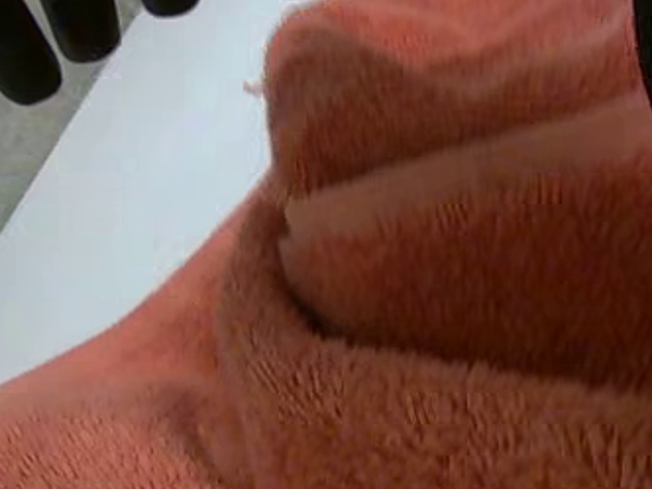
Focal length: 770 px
Give me the range from the camera to the spot at pixel <140, 218>.
That's 38.0 cm.
Give me the range from the camera to the spot at pixel <124, 197>.
That's 40.6 cm.
Give me the range from the camera to the spot at pixel <12, 112>.
That's 51.6 cm.
Give me the range from the camera to the spot at pixel <130, 171>.
That's 42.1 cm.
Give me the range from the camera to the spot at pixel <34, 197>.
That's 50.2 cm.
